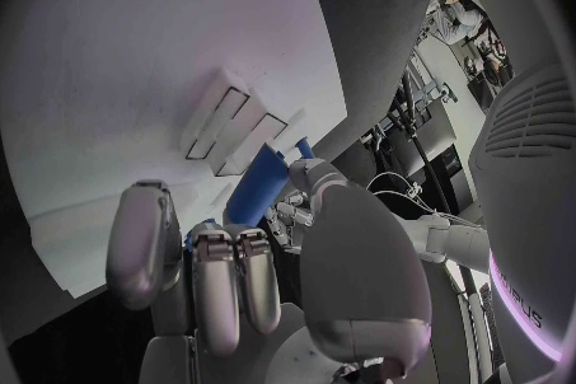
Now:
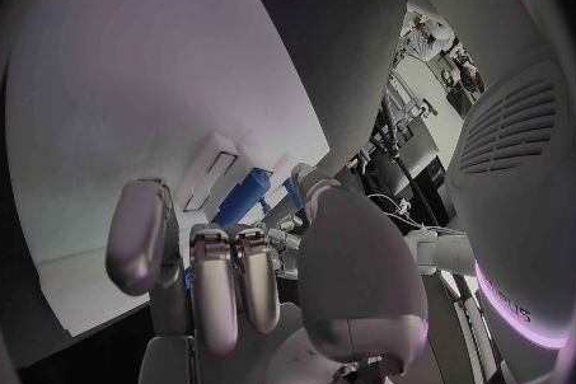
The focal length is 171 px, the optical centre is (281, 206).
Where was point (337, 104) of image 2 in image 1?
[360, 63]
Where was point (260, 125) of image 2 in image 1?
[275, 67]
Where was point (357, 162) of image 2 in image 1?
[372, 138]
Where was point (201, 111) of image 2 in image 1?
[209, 38]
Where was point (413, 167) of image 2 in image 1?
[430, 150]
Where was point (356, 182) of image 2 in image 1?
[369, 158]
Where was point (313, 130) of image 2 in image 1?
[332, 87]
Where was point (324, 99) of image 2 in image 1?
[347, 53]
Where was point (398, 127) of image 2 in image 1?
[416, 108]
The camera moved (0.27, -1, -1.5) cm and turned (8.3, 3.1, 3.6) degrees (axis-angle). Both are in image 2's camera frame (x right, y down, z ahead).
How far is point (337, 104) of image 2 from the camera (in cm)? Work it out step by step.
Same point in image 1: (360, 63)
Lens distortion: too large to triangulate
Estimated depth ≈ 20.5 cm
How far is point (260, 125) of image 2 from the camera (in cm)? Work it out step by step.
Same point in image 1: (275, 67)
Lens distortion: too large to triangulate
Estimated depth ≈ 13.2 cm
